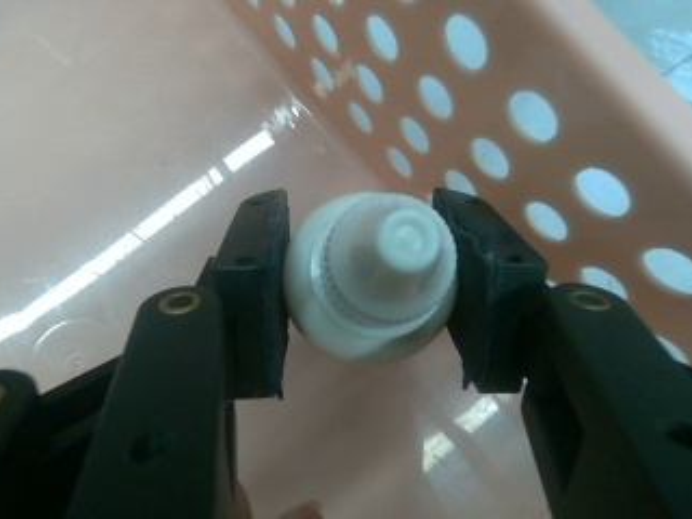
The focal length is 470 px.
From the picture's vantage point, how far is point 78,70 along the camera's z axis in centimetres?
13.5

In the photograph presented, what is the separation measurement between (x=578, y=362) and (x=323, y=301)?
1.72 inches

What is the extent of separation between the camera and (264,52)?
0.453 ft

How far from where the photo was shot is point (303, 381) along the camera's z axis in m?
0.127

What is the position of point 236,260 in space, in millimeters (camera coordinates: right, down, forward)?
(-19, 0, 81)

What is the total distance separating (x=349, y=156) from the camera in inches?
5.33

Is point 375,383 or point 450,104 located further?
point 375,383

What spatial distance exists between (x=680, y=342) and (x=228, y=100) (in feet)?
0.402

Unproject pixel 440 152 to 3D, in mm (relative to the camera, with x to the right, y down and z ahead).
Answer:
(19, -22, 97)

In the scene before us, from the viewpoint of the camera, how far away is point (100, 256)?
12.9 cm

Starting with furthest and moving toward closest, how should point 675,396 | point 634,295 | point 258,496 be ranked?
point 258,496 → point 634,295 → point 675,396

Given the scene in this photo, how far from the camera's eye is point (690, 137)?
56 mm

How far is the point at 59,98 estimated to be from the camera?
0.134 m

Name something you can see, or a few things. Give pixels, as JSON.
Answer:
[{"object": "small white bottle", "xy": [373, 277]}]

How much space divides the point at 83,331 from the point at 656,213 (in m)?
0.132

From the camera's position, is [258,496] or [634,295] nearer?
[634,295]

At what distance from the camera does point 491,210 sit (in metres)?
0.089

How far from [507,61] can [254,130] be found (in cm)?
8.5
